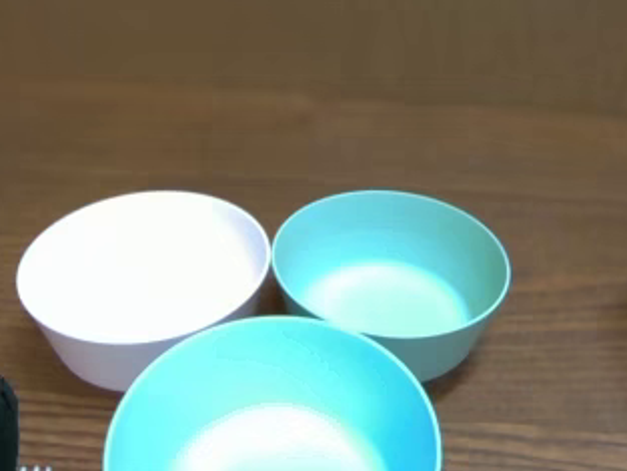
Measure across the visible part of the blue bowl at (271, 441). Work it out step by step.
True size ≈ 11.9 cm
Edge pixels: (111, 427), (437, 427)
Size in the image = 437 − 111 = 326 px
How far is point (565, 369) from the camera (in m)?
0.332
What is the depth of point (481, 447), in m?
0.289
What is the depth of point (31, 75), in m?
0.635
